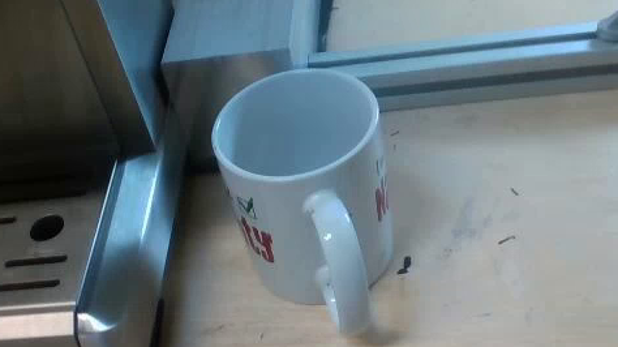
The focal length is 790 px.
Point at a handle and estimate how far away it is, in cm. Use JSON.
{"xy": [340, 279], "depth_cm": 35.1}
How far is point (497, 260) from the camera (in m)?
0.420
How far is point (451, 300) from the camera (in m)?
0.409
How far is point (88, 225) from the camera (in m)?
0.420
